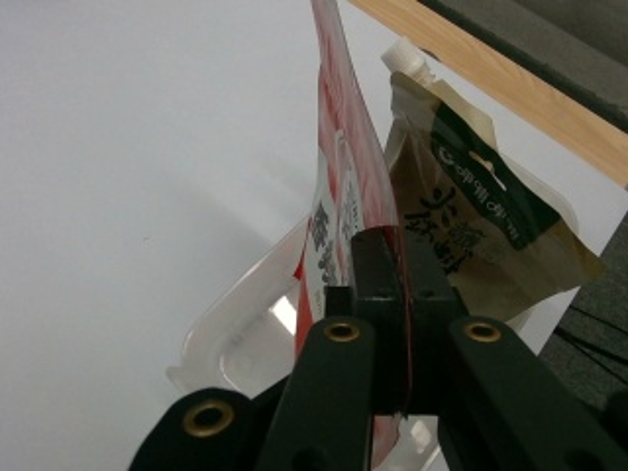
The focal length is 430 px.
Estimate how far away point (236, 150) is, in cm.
37.1
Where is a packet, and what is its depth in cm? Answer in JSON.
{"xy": [513, 256], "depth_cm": 21.8}
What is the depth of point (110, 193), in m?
0.341
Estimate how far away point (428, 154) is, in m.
0.236
